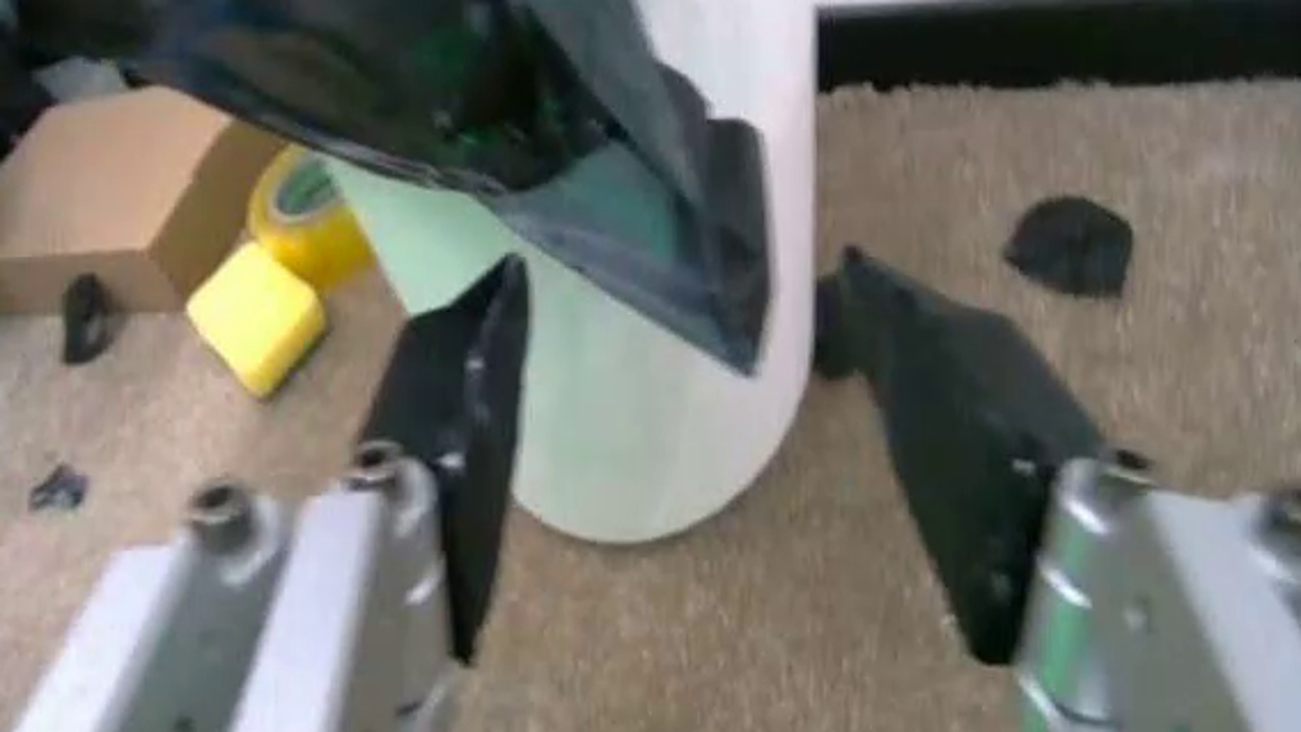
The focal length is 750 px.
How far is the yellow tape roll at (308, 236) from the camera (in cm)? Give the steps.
Actual size ~ 11.5 cm
Edges: (268, 167), (336, 284)
Size in pixels = sqrt((336 - 268)**2 + (284 - 167)**2) = 135 px
Distance = focal length * actual size / size in pixels = 750 * 11.5 / 135 = 63.9 cm
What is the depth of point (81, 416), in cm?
59.7
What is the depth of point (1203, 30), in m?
0.46
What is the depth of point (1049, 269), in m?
0.42
